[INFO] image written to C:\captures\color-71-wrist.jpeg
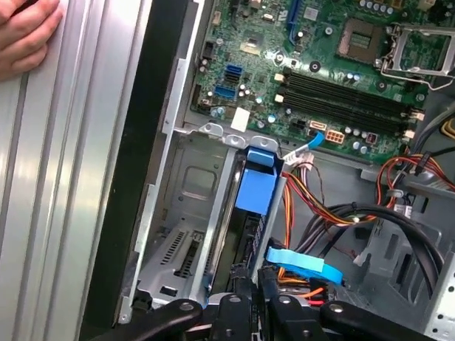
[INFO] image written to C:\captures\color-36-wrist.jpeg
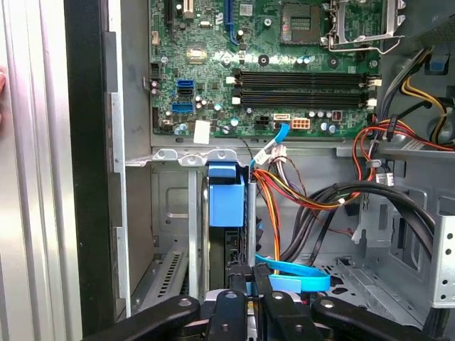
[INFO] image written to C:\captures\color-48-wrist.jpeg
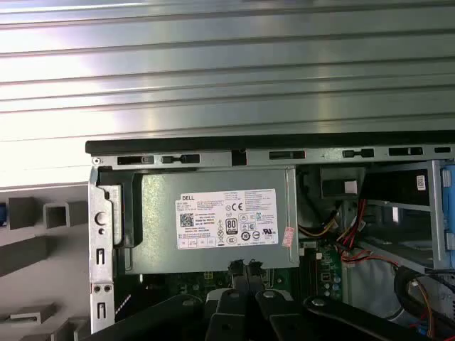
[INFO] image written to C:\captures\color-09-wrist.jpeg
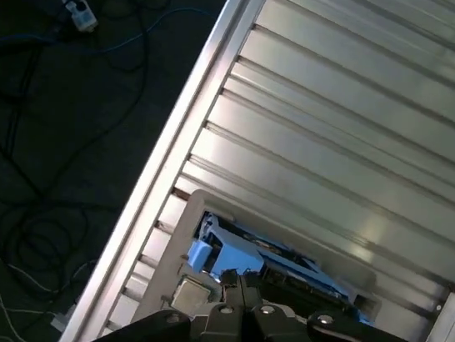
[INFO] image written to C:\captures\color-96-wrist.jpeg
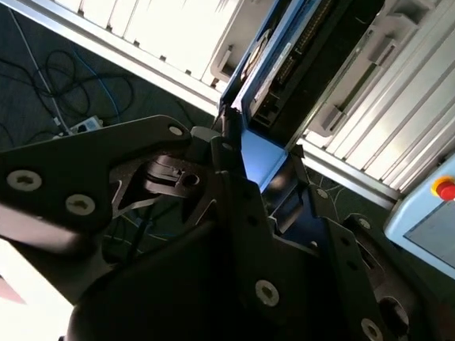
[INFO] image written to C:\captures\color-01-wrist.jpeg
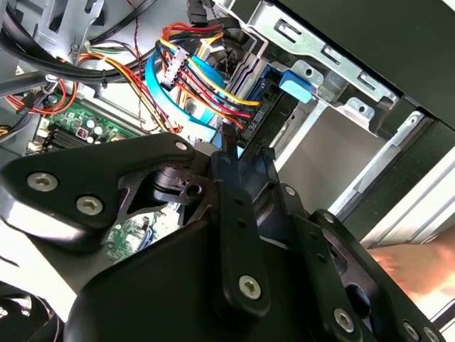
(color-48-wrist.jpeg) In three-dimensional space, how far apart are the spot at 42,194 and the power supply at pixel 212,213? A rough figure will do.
11 inches
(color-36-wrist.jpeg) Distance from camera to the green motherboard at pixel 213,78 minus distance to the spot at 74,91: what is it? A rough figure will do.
6 inches
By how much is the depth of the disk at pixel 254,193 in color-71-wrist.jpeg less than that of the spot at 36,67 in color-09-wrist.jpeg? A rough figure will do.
36 inches
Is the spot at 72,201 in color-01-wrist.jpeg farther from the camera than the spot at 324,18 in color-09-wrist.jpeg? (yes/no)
no
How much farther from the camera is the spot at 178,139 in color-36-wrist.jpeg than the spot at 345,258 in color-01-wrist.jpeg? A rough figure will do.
8 inches
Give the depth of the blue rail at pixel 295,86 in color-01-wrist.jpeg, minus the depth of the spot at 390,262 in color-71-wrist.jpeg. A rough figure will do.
-6 inches
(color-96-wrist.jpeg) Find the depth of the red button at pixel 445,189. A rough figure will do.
18 inches
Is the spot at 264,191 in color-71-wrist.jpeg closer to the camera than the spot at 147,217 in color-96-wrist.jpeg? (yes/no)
yes
